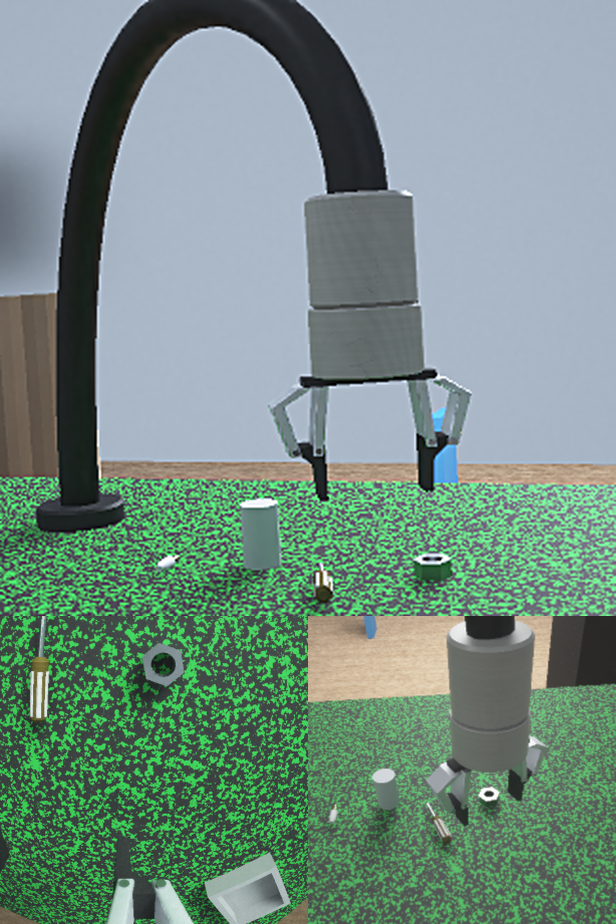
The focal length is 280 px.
Which is more close to camera, the spot at pixel <10, 845> or the tray at <251, 895>?
1: the tray at <251, 895>
2: the spot at pixel <10, 845>
2
Tell me the distance from the camera to the spot at pixel <83, 819>.
1: 9.5 inches
2: 14.1 inches
1
Measure how far the tray at <251, 895> and the nut at <168, 677> are from each other.
1: 10.9 inches
2: 21.0 inches
1
The nut at <168, 677> or the spot at pixel <174, 776>: which one is farther away from the camera?
1: the nut at <168, 677>
2: the spot at pixel <174, 776>
2
How far back from the lens is the screwdriver at <39, 680>?
1: 6.7 inches
2: 3.6 inches
1
What is the distance between the camera and the spot at pixel <71, 661>?
1: 3.9 inches
2: 1.2 inches
3: 2.2 inches
4: 7.0 inches
4
Would you say the spot at pixel <270, 722> sits under 20 inches away from the camera?
1: No
2: Yes
2
